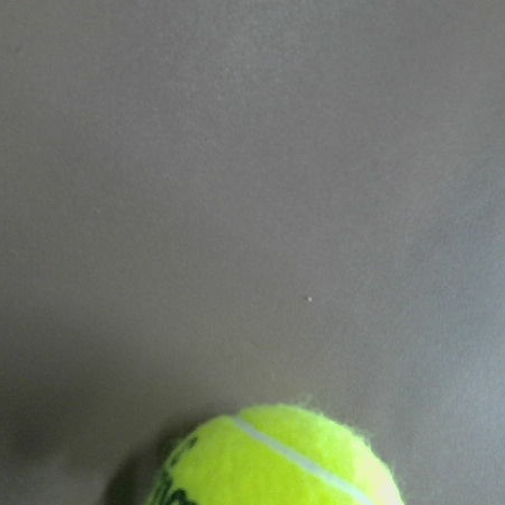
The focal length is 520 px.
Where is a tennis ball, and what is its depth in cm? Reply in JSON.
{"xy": [270, 471], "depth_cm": 11.4}
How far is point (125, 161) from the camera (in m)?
0.148
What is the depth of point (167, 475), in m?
0.129
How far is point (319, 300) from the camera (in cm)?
16.7
